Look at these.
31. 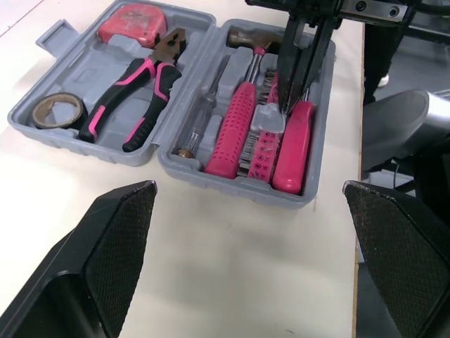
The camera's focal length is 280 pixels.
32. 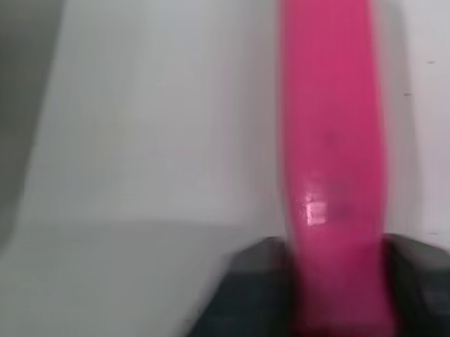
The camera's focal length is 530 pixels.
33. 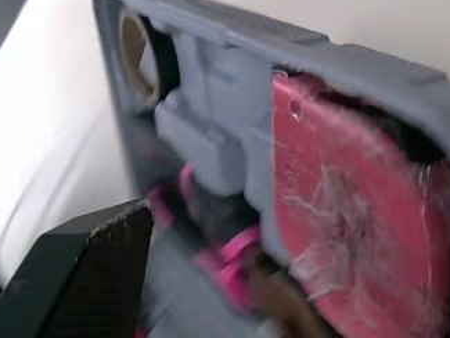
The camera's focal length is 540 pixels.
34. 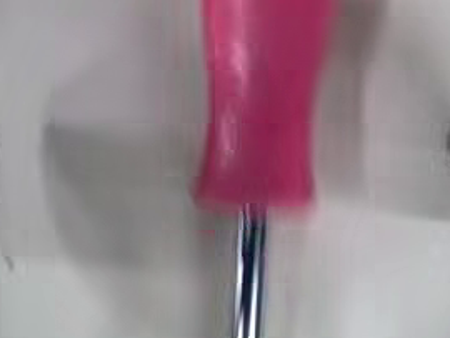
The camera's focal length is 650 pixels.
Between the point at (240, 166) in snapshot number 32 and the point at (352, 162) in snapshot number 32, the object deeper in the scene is the point at (240, 166) in snapshot number 32.
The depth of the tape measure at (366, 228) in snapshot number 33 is 0.101 m.
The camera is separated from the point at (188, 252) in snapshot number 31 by 0.184 m.
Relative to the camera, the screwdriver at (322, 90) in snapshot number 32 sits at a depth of 0.103 m.
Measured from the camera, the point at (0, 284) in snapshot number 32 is 0.108 m away.
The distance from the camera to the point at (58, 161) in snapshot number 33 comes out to 0.431 m.
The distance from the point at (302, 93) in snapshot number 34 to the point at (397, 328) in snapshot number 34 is 0.041 m.
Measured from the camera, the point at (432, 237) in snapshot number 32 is 0.106 m away.
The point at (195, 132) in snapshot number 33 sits 0.178 m from the camera.
